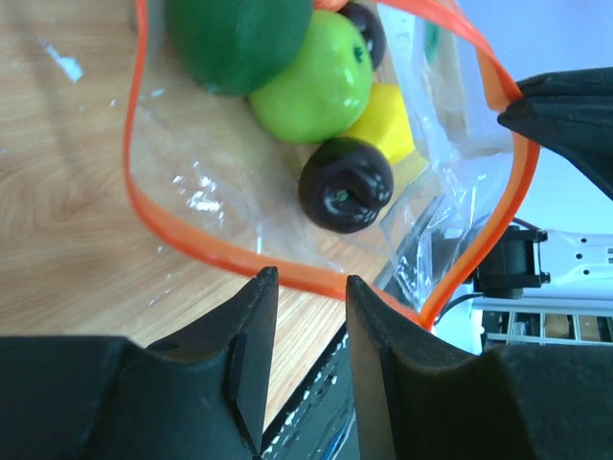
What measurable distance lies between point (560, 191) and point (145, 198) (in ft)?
2.497

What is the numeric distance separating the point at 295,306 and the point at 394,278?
203 mm

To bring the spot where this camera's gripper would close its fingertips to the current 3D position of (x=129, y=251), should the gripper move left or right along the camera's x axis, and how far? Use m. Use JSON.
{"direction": "left", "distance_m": 0.083}

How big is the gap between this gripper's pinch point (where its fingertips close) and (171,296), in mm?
81

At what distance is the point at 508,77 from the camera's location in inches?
3.78

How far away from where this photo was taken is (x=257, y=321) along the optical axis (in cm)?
9.6

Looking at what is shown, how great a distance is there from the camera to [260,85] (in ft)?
0.637

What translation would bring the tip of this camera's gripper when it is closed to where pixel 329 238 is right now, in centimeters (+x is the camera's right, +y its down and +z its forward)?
(1.5, -1.4, 17.3)

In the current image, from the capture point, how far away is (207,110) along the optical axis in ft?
0.701

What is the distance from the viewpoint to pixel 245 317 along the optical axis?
9.4 cm

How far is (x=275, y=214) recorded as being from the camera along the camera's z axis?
10.32 inches

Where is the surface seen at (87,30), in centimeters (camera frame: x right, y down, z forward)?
(-9.7, -8.7, 15.9)

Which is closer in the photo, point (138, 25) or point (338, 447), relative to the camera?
point (138, 25)

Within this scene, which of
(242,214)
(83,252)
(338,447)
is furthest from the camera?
(338,447)

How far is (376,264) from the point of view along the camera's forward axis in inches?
16.07

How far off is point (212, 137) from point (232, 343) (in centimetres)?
16.5

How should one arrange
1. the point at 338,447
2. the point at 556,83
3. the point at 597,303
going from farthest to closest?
the point at 597,303 → the point at 338,447 → the point at 556,83

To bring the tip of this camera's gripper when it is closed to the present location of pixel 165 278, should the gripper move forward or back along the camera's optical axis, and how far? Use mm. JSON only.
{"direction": "forward", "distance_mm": 36}

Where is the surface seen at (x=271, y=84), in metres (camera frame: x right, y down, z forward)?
(-0.024, -0.086, 0.215)

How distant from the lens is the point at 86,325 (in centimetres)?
15.2

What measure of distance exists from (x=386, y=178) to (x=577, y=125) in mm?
151

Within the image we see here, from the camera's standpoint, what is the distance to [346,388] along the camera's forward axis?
0.335 m

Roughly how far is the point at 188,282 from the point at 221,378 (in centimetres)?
14.4

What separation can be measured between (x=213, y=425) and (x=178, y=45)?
177 mm

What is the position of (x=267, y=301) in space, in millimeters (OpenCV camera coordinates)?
(-14, 21, 116)

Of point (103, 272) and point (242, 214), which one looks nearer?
point (103, 272)

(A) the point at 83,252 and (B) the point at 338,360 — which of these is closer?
(A) the point at 83,252
